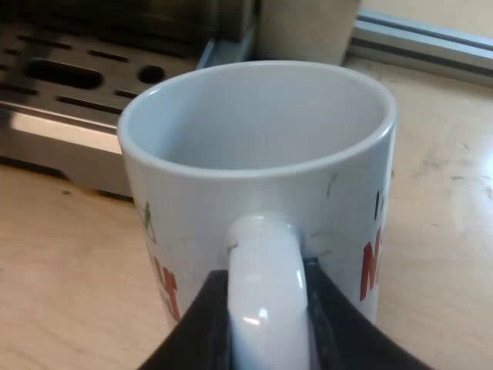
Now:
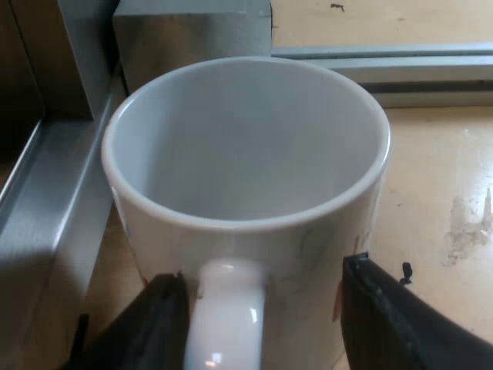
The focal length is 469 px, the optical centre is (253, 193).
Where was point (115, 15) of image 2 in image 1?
out of view
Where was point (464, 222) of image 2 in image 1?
[435, 157]
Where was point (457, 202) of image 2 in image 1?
[437, 144]
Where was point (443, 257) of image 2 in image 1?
[414, 173]
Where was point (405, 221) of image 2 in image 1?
[400, 147]
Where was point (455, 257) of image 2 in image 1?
[421, 175]
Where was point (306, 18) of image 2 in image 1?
out of view
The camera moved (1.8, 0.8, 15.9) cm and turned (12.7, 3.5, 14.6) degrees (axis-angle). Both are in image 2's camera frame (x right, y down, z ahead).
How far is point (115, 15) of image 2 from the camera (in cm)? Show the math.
In image 1: out of view, so can't triangulate
Depth by eye ≈ 23.2 cm
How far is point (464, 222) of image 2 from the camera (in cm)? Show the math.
In image 1: (435, 157)
Lens distortion: small
With the camera's turn undone = (435, 157) rotated by (-12.7, -3.5, -14.6) degrees = (401, 220)
Parallax in x = 401 − 464 = -63 px
Pixels from centre = 401 − 253 = 148 px
Depth = (focal length × move right − pixels from centre × move ahead) ÷ parallax = (469 × 1.8 − 148 × 15.9) ÷ (-63) = (844.2 − 2353.2) ÷ (-63) = -1509 ÷ (-63) = 24.0 cm
